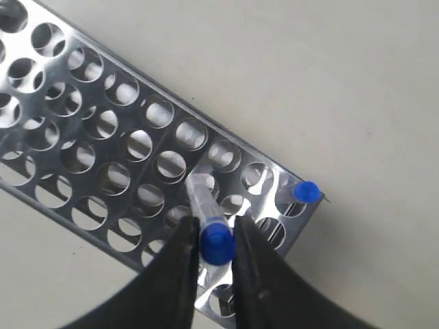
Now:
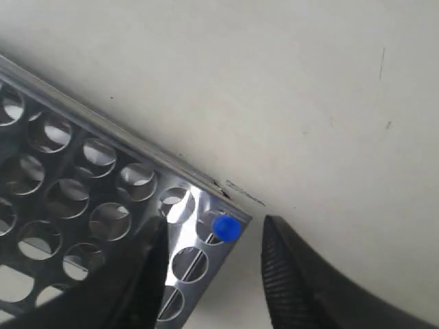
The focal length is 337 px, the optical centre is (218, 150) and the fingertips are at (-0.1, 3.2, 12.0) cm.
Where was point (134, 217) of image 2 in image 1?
[221, 187]
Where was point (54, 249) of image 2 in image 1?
[158, 209]
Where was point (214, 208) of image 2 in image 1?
[291, 182]
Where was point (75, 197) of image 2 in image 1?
[176, 166]
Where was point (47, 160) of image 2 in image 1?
[154, 134]
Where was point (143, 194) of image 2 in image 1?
[229, 167]
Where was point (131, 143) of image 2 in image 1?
[220, 123]
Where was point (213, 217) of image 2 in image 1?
[293, 187]
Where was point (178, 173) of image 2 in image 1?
[259, 150]
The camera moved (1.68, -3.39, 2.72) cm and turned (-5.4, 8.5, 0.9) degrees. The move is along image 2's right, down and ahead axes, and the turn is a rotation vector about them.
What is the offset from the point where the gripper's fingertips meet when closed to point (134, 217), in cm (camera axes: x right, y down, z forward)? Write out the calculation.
Match in image 1: (221, 187)
Lens distortion: small
Without the rotation = (221, 187) rotated by (5.4, -8.5, -0.9) degrees = (171, 156)
Shift in y = 156 − 217 = -61 px
Pixels from centre = 156 − 150 = 6 px
Depth = (focal length × move down − pixels from centre × move ahead) ÷ shift = (337 × (-3.39) − 6 × 2.72) ÷ (-61) = (-1142.43 − 16.32) ÷ (-61) = -1158.75 ÷ (-61) = 19.0 cm
Right of the camera = (x − centre x) × depth ÷ focal length = (134 − 218) × 19.0 ÷ 337 = -4.7 cm
Down from the camera = (y − centre y) × depth ÷ focal length = (217 − 150) × 19.0 ÷ 337 = 3.8 cm
Offset = (right, down, depth) − fingertips = (-4.7, 3.8, 19.0) − (-0.1, 3.2, 12.0) = (-4.6, 0.6, 7.0) cm
Would the fingertips close on that exact spot? no
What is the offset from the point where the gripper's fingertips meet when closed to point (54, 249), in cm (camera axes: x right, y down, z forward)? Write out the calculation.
Match in image 1: (158, 209)
Lens distortion: small
Without the rotation = (158, 209) rotated by (5.4, -8.5, -0.9) degrees = (106, 180)
Shift in y = 180 − 249 = -69 px
Pixels from centre = 180 − 150 = 30 px
Depth = (focal length × move down − pixels from centre × move ahead) ÷ shift = (337 × (-3.39) − 30 × 2.72) ÷ (-69) = (-1142.43 − 81.6) ÷ (-69) = -1224.03 ÷ (-69) = 17.7 cm
Right of the camera = (x − centre x) × depth ÷ focal length = (54 − 218) × 17.7 ÷ 337 = -8.6 cm
Down from the camera = (y − centre y) × depth ÷ focal length = (249 − 150) × 17.7 ÷ 337 = 5.2 cm
Offset = (right, down, depth) − fingertips = (-8.6, 5.2, 17.7) − (-0.1, 3.2, 12.0) = (-8.5, 2.0, 5.7) cm
Would the fingertips close on that exact spot? no
